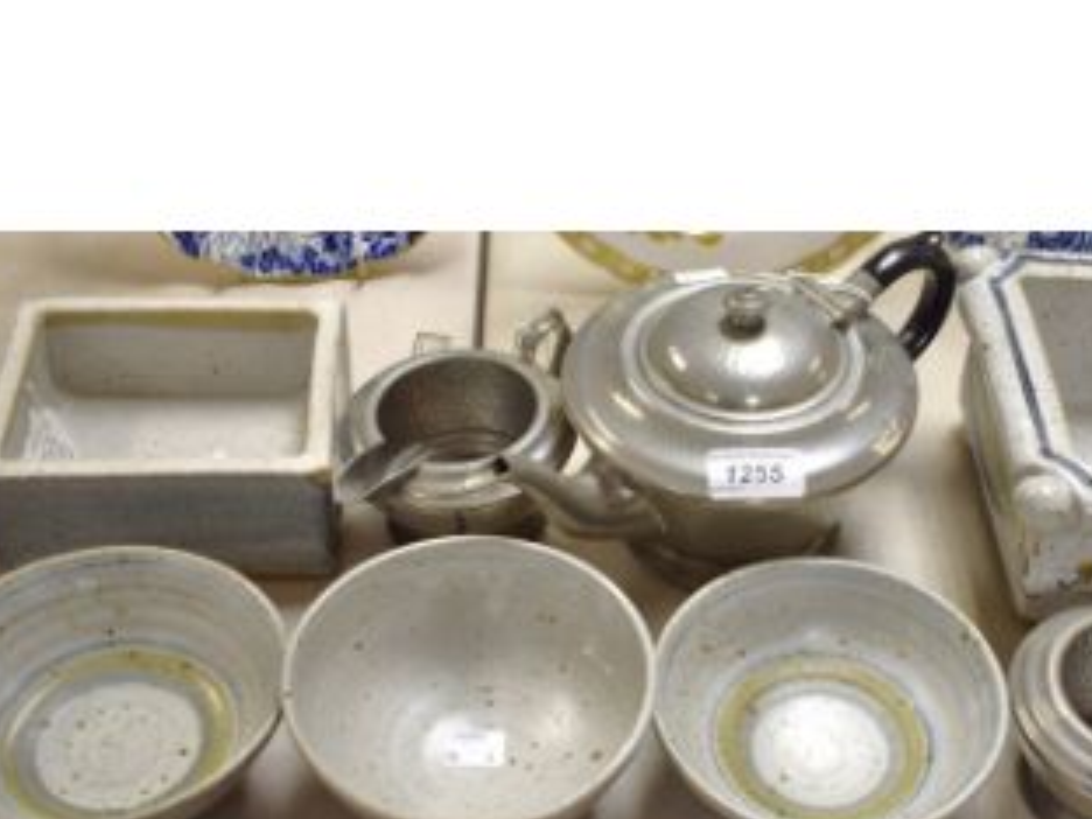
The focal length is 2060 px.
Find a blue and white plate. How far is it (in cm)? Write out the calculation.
Pixel: (292, 250)
Edge pixels: (173, 243), (404, 250)
Apparent size = sqrt((404 - 173)^2 + (250 - 243)^2) = 231 px
True size ≈ 12.4 cm
Distance = focal length * true size / apparent size = 2060 * 12.4 / 231 = 110.6 cm
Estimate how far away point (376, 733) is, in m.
0.896
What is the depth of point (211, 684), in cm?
89.8
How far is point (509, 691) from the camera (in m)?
0.920
